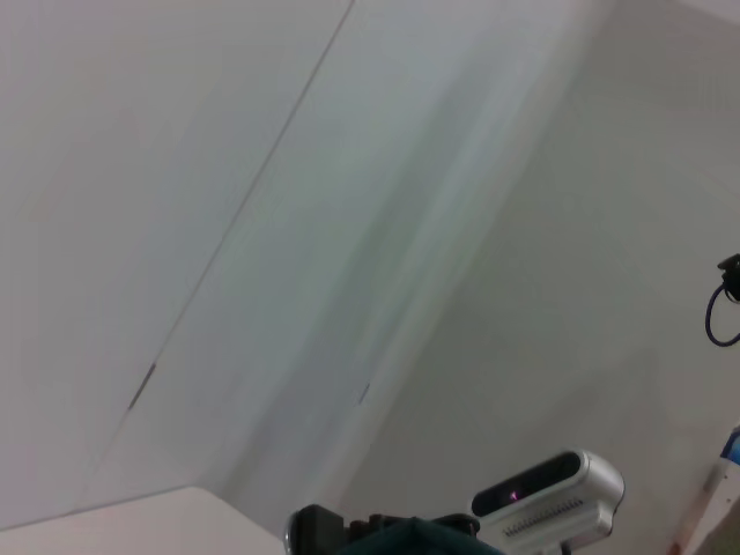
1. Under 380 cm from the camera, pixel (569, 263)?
Yes.
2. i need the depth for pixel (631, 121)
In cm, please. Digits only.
171.4
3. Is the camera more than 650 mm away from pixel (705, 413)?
Yes.
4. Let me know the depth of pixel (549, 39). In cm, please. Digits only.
129.3
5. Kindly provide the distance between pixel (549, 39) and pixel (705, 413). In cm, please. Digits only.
92.9
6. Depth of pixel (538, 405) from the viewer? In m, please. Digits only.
1.673
